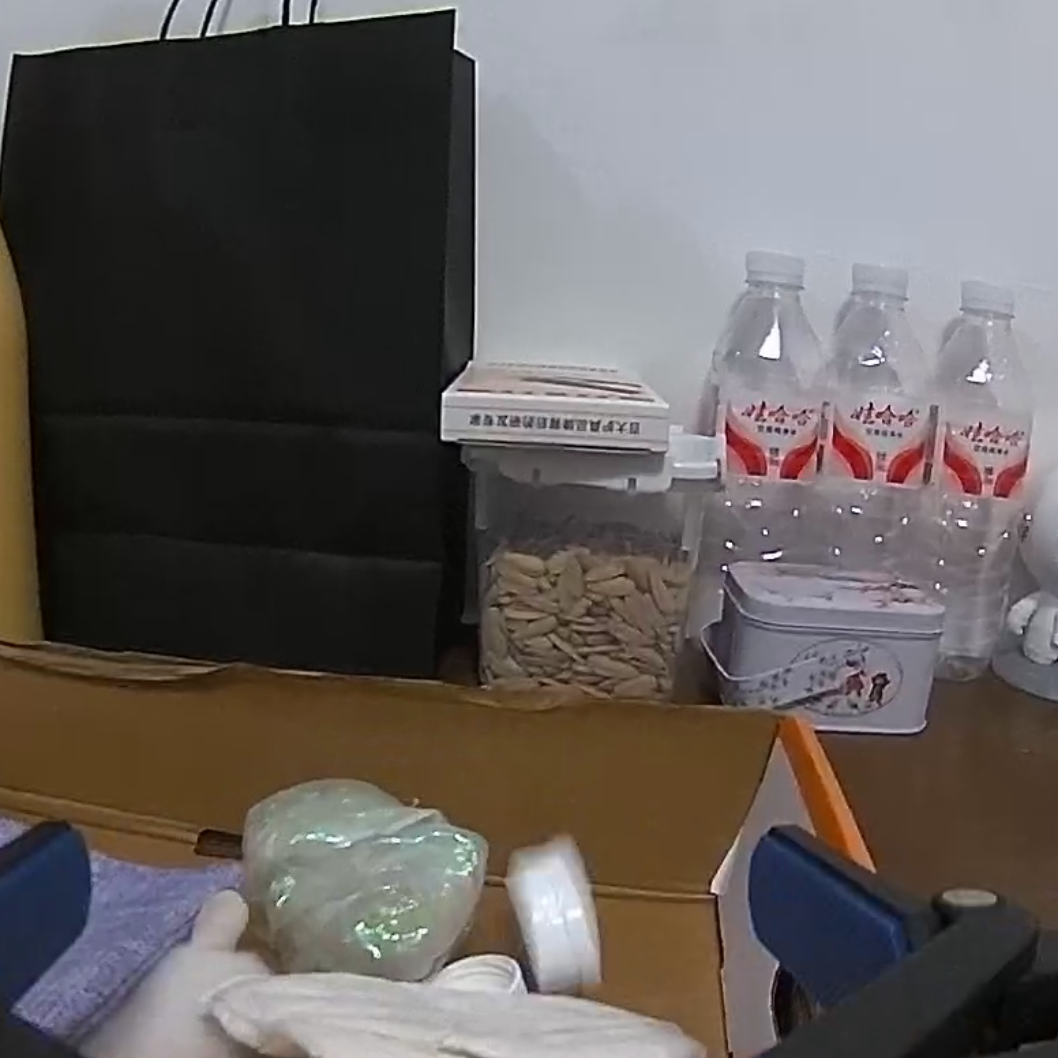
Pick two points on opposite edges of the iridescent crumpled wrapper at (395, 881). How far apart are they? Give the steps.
Real span ≈ 6.0 cm
Endpoints: (242, 871), (482, 888)
Span in pixels = sqrt((482 - 242)^2 + (888 - 871)^2) = 241 px
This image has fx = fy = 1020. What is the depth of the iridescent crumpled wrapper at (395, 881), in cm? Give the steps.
Depth = focal length * real span / span in pixels = 1020 * 6.0 / 241 = 25.4 cm
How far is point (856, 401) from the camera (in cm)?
50.0
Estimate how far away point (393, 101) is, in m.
0.427
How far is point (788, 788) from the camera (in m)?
0.271
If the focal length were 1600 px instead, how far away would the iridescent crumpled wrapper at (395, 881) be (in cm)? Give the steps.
Depth = focal length * real span / span in pixels = 1600 * 6.0 / 241 = 39.8 cm
